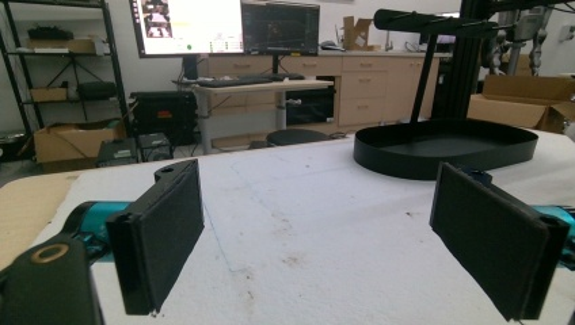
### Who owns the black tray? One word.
Unknown

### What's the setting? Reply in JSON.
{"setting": "indoor lab or workshop"}

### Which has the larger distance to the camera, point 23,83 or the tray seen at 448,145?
point 23,83

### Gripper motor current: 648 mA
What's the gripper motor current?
648 mA

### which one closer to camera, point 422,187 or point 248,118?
point 422,187

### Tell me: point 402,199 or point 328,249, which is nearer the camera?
point 328,249

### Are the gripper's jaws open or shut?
They're open

